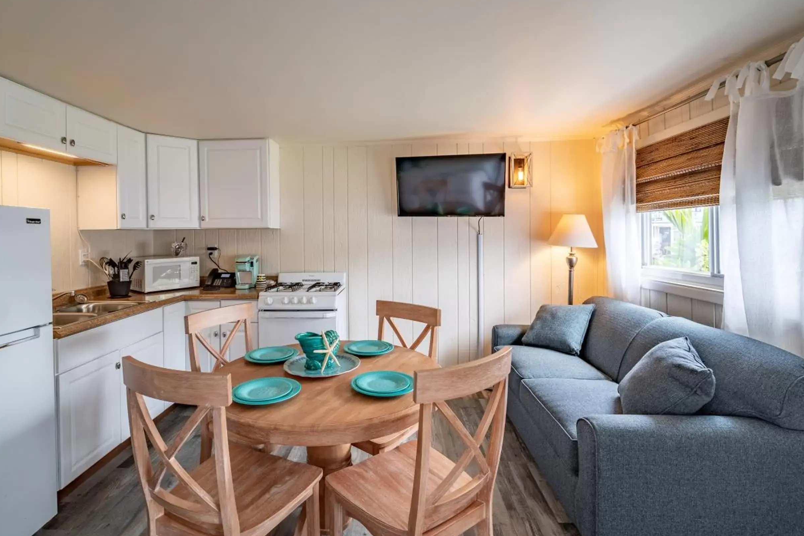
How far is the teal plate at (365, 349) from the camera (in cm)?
200.6
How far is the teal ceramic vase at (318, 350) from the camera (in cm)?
172.3
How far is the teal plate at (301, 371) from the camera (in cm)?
174.6
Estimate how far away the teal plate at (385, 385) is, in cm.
151.8
